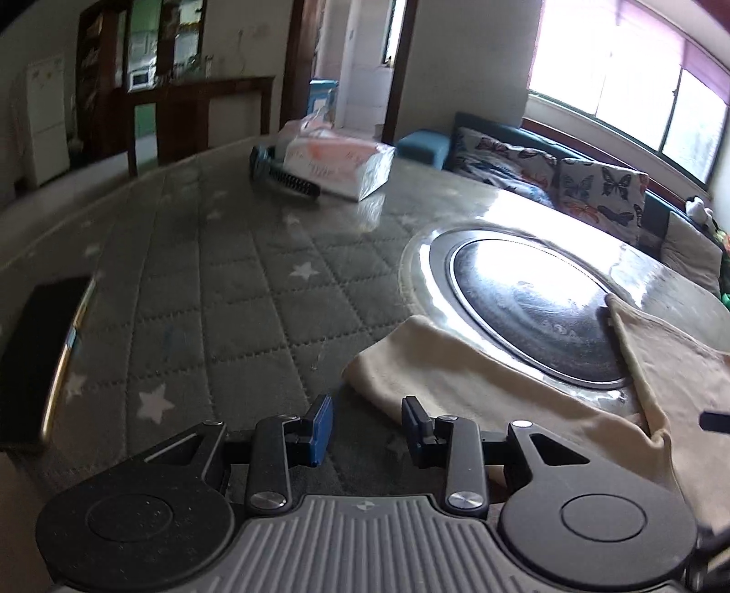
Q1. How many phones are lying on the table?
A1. Just one

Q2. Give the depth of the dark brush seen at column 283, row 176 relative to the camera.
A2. 40 centimeters

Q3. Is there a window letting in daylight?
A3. Yes, there's a bright window behind the sofa.

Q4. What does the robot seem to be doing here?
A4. Handling or wiping with a beige cloth

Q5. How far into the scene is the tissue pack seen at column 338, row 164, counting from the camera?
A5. 38 centimeters

